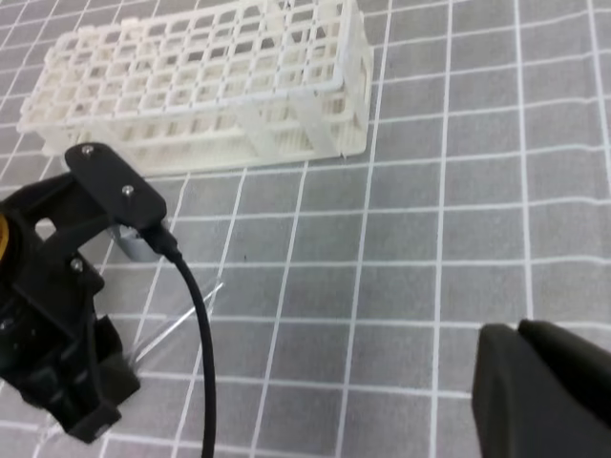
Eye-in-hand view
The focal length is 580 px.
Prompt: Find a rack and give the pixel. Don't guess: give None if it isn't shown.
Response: 206,90

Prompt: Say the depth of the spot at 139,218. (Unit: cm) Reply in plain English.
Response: The spot at 139,218 sits 28.0 cm from the camera.

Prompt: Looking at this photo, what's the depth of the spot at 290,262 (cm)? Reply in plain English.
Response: The camera sees the spot at 290,262 at a depth of 37.3 cm.

